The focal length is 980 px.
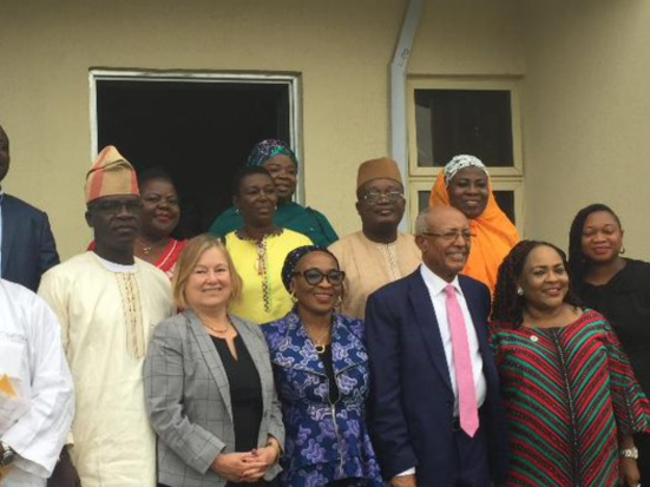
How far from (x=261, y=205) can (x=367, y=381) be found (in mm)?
868

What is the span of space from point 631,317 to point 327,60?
2.74 meters

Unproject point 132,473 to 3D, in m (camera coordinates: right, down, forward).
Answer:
(-0.65, 0.78, 3.24)

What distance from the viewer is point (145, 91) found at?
750cm

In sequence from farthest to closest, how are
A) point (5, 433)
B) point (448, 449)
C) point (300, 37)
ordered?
point (300, 37)
point (448, 449)
point (5, 433)

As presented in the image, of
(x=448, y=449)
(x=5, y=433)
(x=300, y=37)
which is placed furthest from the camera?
(x=300, y=37)

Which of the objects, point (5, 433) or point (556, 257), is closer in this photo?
point (5, 433)

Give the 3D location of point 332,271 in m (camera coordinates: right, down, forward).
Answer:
(0.02, 0.10, 3.50)

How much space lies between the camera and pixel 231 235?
4.04 metres

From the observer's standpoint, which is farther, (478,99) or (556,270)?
(478,99)

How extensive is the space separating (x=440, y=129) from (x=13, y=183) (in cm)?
271

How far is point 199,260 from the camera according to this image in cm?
340

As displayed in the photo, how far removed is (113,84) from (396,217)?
2.51 meters

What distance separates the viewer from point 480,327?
12.3ft

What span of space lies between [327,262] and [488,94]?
3.40 m

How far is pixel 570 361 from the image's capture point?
373 centimetres

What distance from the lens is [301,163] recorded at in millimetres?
6073

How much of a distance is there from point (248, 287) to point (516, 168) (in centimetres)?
311

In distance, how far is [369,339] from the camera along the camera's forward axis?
11.9ft

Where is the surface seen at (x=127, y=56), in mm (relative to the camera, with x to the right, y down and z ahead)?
(-1159, -1102, 5773)

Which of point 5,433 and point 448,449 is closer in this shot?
point 5,433

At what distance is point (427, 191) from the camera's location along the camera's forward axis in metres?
6.41

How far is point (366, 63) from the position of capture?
623cm
